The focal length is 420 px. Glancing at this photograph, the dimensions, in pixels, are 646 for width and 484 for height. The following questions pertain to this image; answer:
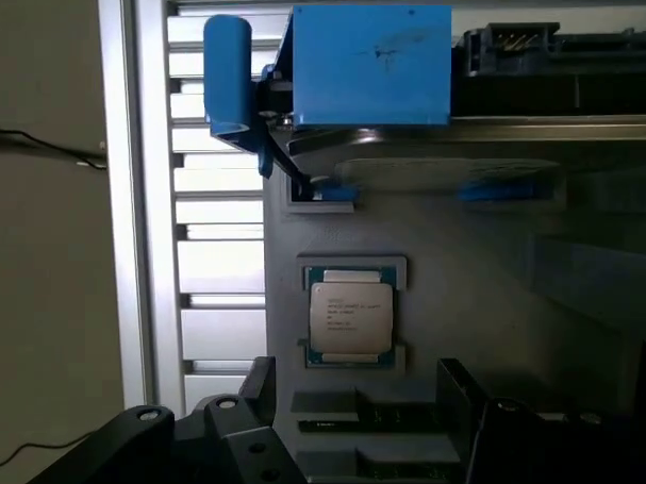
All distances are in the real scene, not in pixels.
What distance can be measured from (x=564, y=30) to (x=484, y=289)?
14.0 centimetres

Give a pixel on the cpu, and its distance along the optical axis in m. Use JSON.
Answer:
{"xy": [350, 317], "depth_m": 0.211}

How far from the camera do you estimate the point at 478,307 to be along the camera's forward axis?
22.3cm

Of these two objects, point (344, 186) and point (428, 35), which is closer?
point (428, 35)

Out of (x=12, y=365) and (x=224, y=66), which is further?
(x=12, y=365)

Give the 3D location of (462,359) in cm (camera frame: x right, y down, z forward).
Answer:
(7.6, 6.4, 22.6)

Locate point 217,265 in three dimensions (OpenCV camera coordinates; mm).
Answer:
(-59, 13, 233)

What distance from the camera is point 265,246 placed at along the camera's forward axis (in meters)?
0.223

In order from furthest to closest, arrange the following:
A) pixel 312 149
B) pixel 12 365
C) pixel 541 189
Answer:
pixel 12 365 → pixel 541 189 → pixel 312 149

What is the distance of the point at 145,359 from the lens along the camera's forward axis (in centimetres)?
23.7

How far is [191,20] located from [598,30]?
21.1 cm

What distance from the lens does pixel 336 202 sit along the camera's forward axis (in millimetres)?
201

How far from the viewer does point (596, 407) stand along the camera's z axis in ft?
0.730

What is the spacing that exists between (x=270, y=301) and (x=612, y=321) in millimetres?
153

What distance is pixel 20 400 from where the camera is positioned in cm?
102.7

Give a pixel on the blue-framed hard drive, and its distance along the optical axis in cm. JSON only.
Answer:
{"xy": [370, 64], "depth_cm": 6.6}

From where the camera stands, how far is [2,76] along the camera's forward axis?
93.0 centimetres

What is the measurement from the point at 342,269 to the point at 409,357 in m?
0.064

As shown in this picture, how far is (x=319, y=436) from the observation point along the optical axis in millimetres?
204
